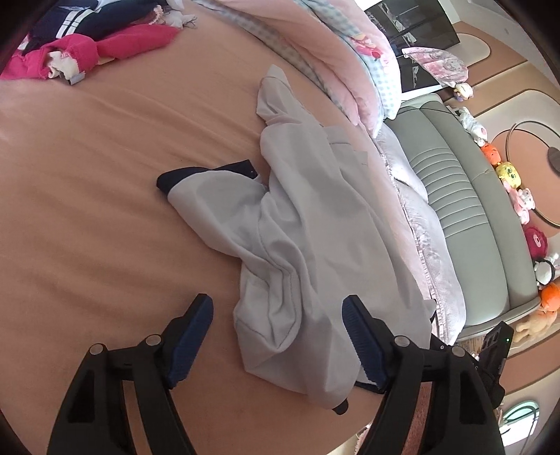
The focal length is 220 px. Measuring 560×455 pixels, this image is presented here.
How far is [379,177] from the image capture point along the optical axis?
0.582 meters

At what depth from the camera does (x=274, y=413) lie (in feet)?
0.374

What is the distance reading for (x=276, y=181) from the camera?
0.177 meters

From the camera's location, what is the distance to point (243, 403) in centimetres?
10.5

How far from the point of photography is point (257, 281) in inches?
5.45

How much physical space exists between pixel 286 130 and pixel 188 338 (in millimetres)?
214

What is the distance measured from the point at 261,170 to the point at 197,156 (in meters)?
0.066

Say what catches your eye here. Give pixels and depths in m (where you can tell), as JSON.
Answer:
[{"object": "peach bed sheet", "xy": [88, 196]}, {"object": "padded headboard", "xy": [473, 203]}, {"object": "pale grey shirt", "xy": [298, 217], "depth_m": 0.161}]

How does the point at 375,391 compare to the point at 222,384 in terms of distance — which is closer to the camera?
the point at 222,384

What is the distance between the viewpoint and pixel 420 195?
0.857m

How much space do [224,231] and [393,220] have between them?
512 mm

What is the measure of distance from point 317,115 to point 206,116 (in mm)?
326

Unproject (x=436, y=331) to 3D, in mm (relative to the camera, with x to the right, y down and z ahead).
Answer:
(489, 283, 480)

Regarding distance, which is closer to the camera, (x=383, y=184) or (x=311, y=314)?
(x=311, y=314)

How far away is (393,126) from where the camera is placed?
3.894 ft

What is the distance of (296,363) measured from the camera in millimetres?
124

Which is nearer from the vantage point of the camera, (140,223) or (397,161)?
(140,223)

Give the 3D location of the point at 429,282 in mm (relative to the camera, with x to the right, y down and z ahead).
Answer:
(495, 139, 561)
